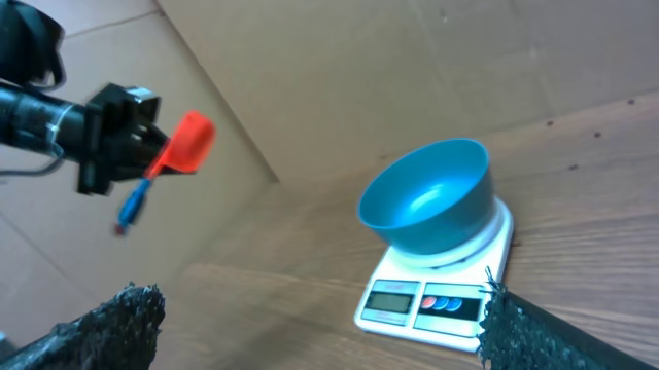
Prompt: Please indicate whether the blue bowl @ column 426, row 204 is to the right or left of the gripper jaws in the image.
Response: right

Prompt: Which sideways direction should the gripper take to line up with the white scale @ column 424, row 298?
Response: right

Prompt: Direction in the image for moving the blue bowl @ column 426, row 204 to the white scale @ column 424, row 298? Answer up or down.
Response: down

